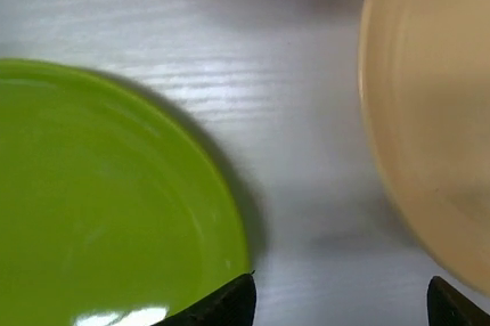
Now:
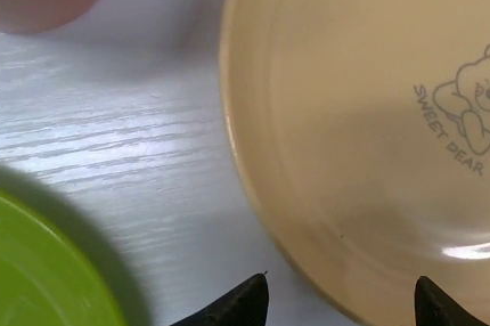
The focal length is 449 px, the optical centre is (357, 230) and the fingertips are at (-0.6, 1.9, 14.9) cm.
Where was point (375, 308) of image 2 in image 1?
[459, 259]
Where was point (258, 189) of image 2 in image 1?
[375, 134]
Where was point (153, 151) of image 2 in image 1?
[283, 92]
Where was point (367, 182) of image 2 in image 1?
[467, 144]
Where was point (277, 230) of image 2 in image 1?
[387, 173]
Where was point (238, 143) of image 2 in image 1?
[366, 94]
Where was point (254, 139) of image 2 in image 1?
[377, 92]
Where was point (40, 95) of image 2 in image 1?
[198, 33]
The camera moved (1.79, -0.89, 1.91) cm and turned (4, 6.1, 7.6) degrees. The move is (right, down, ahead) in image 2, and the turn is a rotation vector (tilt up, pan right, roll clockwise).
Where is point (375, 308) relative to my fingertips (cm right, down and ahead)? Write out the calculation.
Match in image 1: (459, 259)
Lens distortion: small
With the camera's turn undone = (459, 259) rotated by (-4, -6.1, -7.6) degrees = (415, 279)
Parallax in x = 415 - 375 = 40 px
Pixels from centre = 415 - 357 = 58 px
Depth = (focal length * move right - pixels from centre * move ahead) / parallax = (449 * 1.79 - 58 * 1.91) / 40 = (803.71 - 110.78) / 40 = 692.93 / 40 = 17.3 cm
Right of the camera = (x - centre x) * depth / focal length = (375 - 357) * 17.3 / 449 = 0.7 cm
Down from the camera = (y - centre y) * depth / focal length = (308 - 230) * 17.3 / 449 = 3.0 cm
Offset = (right, down, depth) - fingertips = (0.7, 3.0, 17.3) - (-0.6, 1.9, 14.9) = (1.3, 1.1, 2.4) cm
Between the fingers? no
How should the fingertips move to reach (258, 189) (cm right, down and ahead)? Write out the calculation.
Match in image 1: (375, 134)
Lens distortion: small
With the camera's turn undone = (375, 134) rotated by (-4, -6.1, -7.6) degrees = (317, 168)
Parallax in x = 317 - 258 = 59 px
Pixels from centre = 317 - 357 = -40 px
Depth = (focal length * move right - pixels from centre * move ahead) / parallax = (449 * 1.79 - (-40) * 1.91) / 59 = (803.71 - (-76.4)) / 59 = 880.11 / 59 = 14.9 cm
Right of the camera = (x - centre x) * depth / focal length = (258 - 357) * 14.9 / 449 = -3.3 cm
Down from the camera = (y - centre y) * depth / focal length = (189 - 230) * 14.9 / 449 = -1.4 cm
Offset = (right, down, depth) - fingertips = (-3.3, -1.4, 14.9) - (-0.6, 1.9, 14.9) = (-2.7, -3.3, 0.0) cm
Between the fingers? no
